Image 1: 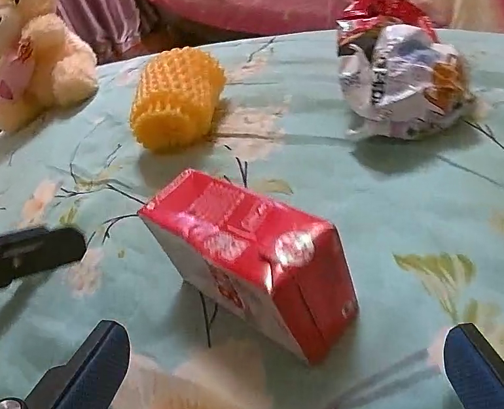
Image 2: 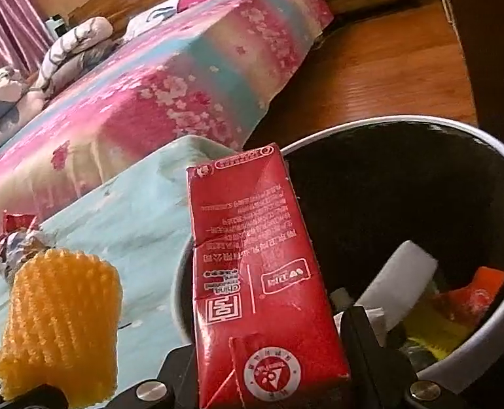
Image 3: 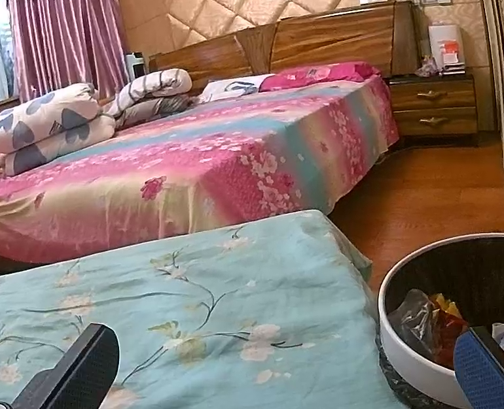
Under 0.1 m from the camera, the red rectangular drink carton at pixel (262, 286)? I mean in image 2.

Yes.

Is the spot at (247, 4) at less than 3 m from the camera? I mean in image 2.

Yes.

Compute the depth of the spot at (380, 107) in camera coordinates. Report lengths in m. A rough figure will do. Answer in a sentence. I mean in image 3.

The depth is 1.97 m.

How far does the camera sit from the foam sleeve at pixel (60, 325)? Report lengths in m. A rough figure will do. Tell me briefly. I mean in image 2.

Around 0.14 m.

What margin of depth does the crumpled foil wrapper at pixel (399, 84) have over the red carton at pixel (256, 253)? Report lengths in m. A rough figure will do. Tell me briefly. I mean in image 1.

About 0.07 m further away.

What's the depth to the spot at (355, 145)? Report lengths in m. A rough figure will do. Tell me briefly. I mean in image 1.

0.21 m or so.

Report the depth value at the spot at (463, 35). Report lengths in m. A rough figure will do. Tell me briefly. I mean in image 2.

Roughly 0.27 m.

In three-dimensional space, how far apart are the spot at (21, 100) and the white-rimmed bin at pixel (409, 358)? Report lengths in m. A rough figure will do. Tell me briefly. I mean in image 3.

~2.98 m

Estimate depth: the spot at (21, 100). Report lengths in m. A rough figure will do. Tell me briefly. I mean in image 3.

2.49 m, roughly.

